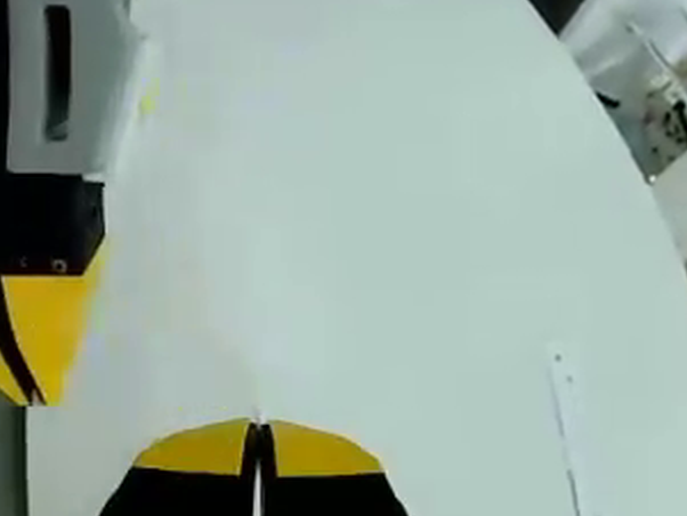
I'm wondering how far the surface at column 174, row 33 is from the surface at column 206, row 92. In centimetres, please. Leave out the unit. 12.0
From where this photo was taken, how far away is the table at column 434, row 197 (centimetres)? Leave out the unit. 62.7
